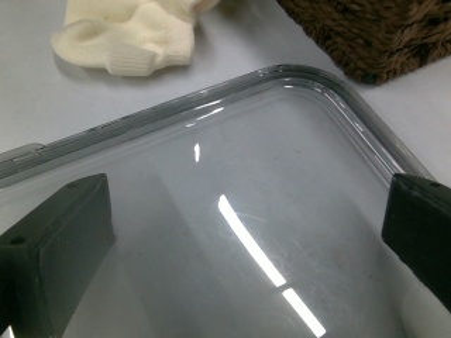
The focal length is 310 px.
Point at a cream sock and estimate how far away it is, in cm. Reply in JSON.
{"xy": [127, 37], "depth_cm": 14.3}
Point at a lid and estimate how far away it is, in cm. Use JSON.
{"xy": [250, 168], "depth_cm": 11.8}
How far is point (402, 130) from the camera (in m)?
0.125
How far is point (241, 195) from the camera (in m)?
0.112
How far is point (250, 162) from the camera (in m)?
0.119
